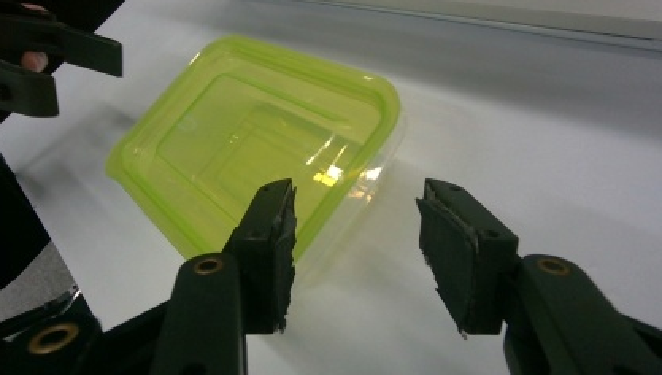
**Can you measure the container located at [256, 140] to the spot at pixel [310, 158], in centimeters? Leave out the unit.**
4.5

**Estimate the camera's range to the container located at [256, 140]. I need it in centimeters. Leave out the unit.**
22.7

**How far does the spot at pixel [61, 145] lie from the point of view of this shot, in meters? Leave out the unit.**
0.334

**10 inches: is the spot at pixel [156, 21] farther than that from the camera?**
yes

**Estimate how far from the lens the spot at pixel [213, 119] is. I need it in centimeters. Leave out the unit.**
25.0

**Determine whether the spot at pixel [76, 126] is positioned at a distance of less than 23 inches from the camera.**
yes

